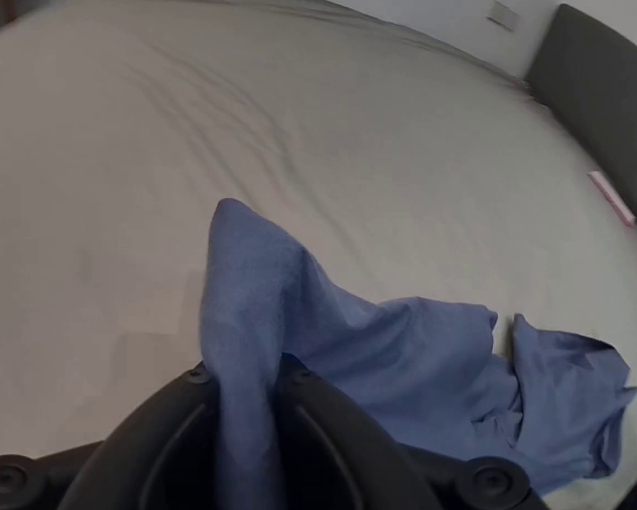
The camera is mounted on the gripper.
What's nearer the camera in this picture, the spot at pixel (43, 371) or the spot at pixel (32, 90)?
spot at pixel (43, 371)
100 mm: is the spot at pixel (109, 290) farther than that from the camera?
Yes.
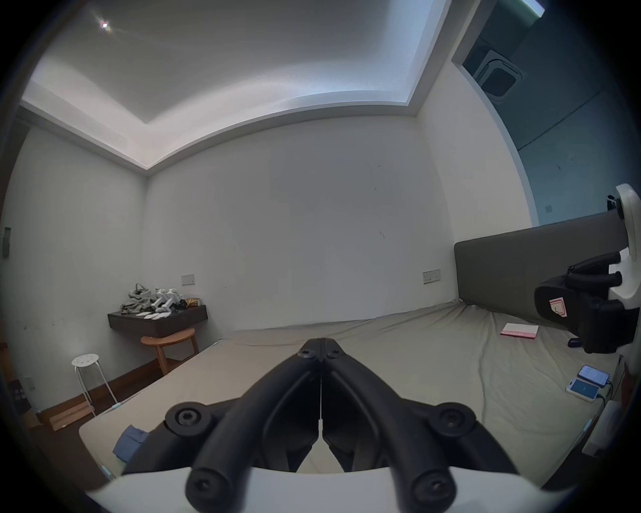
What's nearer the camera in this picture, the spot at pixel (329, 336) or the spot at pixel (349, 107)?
spot at pixel (329, 336)
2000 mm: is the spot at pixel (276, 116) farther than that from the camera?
No.
